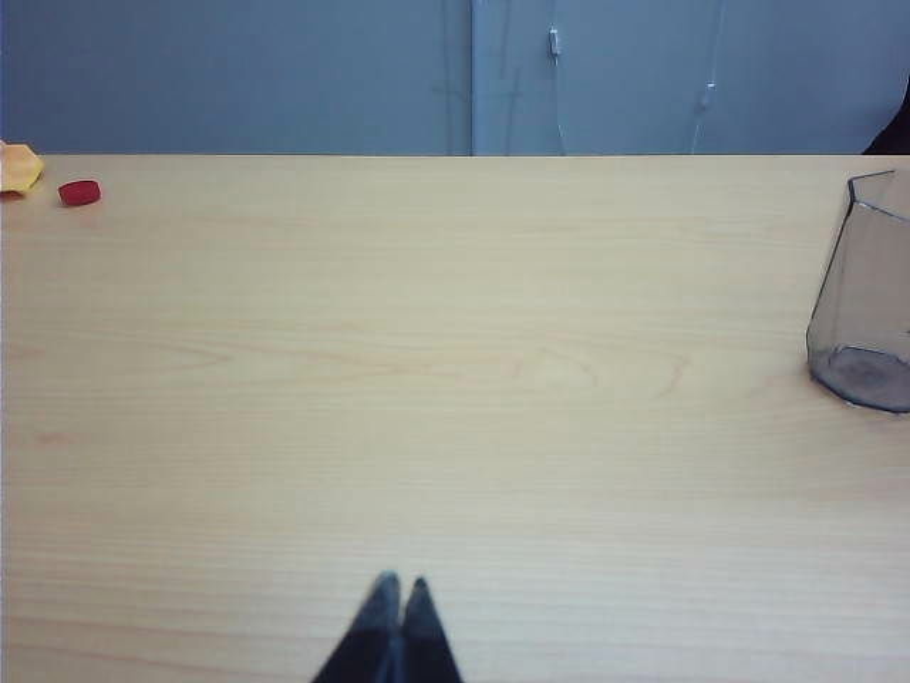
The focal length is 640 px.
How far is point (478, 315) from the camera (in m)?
0.42
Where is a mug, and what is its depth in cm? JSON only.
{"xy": [866, 299], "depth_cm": 30.6}
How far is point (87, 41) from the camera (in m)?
1.66
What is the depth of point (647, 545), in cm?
26.4
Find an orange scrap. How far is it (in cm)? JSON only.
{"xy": [17, 167], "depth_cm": 61.7}
